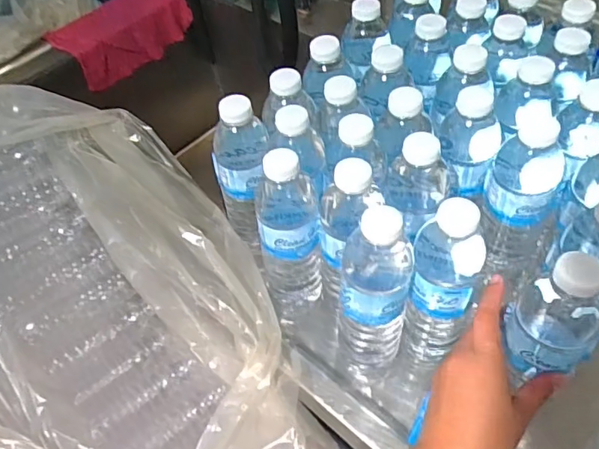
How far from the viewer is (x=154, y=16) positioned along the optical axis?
1079mm

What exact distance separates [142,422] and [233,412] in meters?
0.315

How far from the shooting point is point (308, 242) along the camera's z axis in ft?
1.659

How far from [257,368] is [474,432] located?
0.713 feet

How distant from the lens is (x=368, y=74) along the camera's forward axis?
0.572 meters

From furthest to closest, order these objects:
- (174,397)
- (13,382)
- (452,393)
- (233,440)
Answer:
(174,397) > (13,382) > (233,440) > (452,393)

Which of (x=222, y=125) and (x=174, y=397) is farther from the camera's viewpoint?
(x=174, y=397)

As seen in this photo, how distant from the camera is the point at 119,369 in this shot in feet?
2.542

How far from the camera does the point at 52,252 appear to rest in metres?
0.803

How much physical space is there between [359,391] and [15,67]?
86.8 cm

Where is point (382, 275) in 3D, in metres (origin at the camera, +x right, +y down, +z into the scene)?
(0.069, 0.042, 0.440)

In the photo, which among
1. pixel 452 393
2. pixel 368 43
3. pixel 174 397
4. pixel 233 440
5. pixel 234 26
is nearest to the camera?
pixel 452 393

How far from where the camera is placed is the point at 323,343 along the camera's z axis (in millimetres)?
604

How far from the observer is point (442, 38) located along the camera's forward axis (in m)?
0.562

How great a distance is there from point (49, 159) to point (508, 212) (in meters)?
0.611

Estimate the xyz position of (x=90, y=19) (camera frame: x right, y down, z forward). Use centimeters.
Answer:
(-41.8, -41.0, 104.6)

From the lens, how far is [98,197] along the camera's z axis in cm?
63.5

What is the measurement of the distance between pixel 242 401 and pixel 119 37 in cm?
82.0

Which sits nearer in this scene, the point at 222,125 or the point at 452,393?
the point at 452,393

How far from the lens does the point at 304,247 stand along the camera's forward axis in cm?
51.0

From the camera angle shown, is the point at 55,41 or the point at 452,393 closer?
the point at 452,393

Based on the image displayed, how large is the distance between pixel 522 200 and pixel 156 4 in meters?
0.893

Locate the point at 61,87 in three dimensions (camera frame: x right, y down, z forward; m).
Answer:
(-0.471, -0.271, 1.032)
